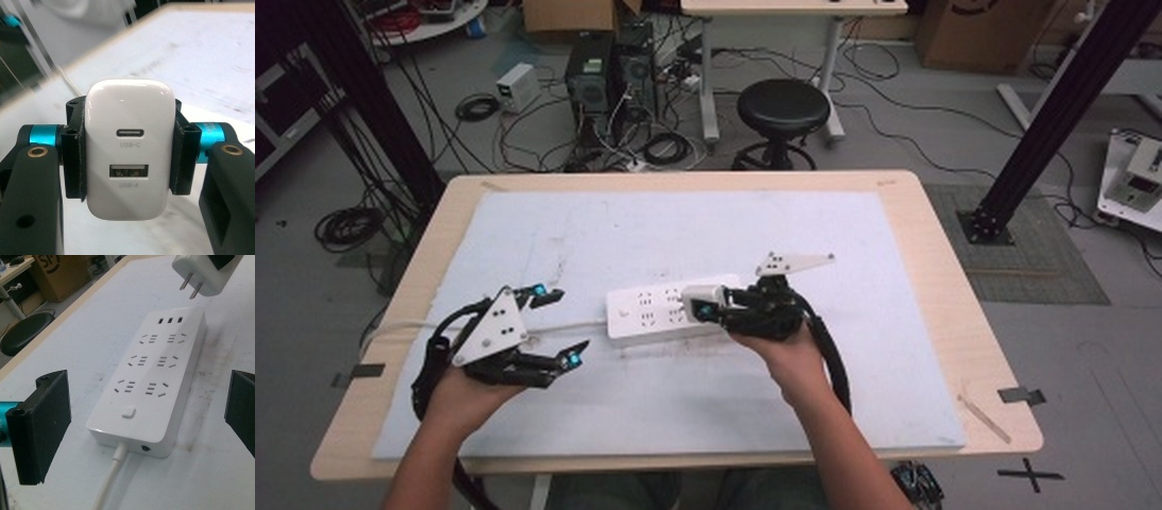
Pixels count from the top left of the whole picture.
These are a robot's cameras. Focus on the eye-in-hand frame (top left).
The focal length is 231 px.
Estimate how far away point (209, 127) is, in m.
0.088
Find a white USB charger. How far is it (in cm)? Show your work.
Position in the image: (130, 148)
Edges: (87, 150), (171, 150)
Size in pixels = 171 - 87 = 84 px
Real size ≈ 3.4 cm
Depth = focal length × real size / size in pixels = 231 × 3.4 / 84 = 9.3 cm
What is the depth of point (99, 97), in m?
0.088
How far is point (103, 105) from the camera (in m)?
0.089
